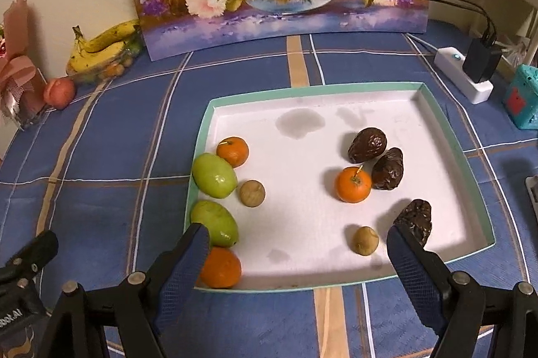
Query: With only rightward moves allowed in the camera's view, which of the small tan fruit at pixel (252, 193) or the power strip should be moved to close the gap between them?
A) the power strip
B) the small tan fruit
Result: B) the small tan fruit
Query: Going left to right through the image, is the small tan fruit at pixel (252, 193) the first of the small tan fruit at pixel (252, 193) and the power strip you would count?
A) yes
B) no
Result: A) yes
